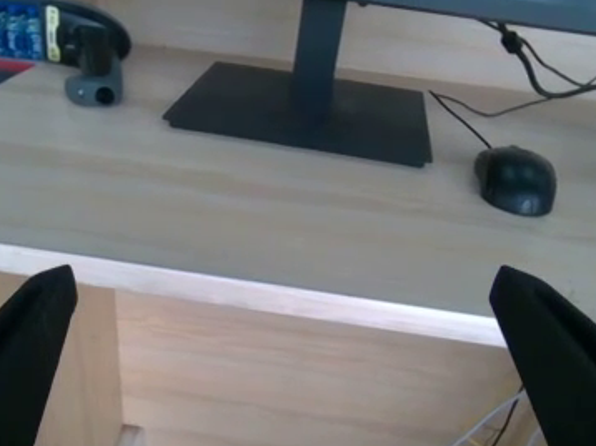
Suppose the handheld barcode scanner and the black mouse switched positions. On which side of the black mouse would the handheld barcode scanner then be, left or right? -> Right
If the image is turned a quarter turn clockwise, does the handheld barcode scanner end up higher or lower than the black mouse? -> Higher
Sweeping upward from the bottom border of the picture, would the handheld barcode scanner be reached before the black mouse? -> No
